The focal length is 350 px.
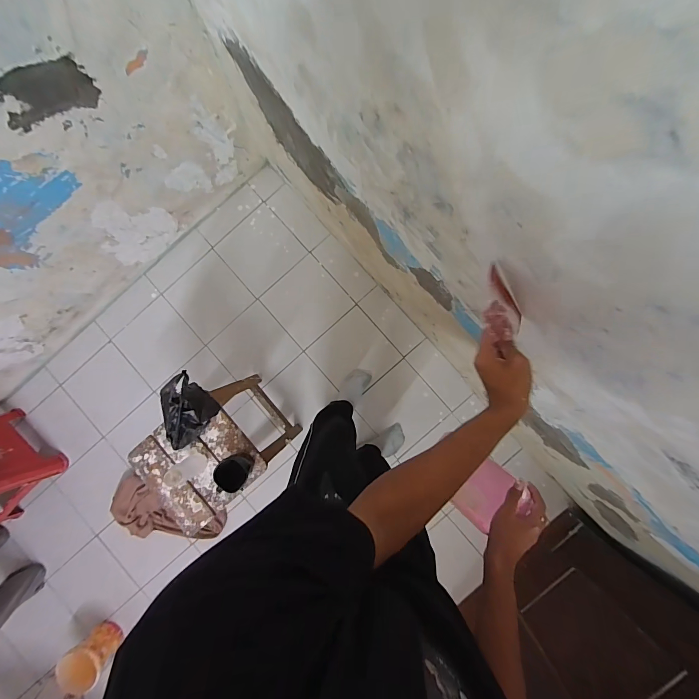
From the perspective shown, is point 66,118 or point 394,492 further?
point 66,118

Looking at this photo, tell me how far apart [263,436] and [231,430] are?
521 millimetres

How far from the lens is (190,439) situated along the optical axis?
93.7cm

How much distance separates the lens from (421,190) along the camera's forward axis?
555 millimetres

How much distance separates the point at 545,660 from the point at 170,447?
1.234 m

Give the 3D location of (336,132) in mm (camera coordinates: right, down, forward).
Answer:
(-25, -414, 660)

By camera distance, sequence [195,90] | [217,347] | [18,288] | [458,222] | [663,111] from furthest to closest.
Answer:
[217,347]
[18,288]
[195,90]
[458,222]
[663,111]

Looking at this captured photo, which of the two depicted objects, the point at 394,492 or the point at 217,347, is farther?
the point at 217,347

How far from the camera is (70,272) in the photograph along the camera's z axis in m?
1.223

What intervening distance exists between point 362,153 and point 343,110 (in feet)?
0.255

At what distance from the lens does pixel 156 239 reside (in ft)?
4.572

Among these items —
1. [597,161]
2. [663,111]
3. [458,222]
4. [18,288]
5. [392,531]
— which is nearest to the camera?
[663,111]

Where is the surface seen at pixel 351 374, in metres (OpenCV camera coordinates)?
(0.010, 0.106, 1.457)

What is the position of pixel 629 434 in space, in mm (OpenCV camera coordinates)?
(467, 142, 576)

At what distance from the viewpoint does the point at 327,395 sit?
4.711ft

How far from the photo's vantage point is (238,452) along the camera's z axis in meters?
0.946

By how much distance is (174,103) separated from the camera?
1016mm

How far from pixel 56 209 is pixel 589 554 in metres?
2.071

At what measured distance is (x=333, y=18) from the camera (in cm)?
41.6

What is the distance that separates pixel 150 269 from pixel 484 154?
59.23 inches

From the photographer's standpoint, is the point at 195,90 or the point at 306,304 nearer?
the point at 195,90

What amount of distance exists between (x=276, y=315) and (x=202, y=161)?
2.041 feet

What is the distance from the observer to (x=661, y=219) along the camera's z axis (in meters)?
0.268
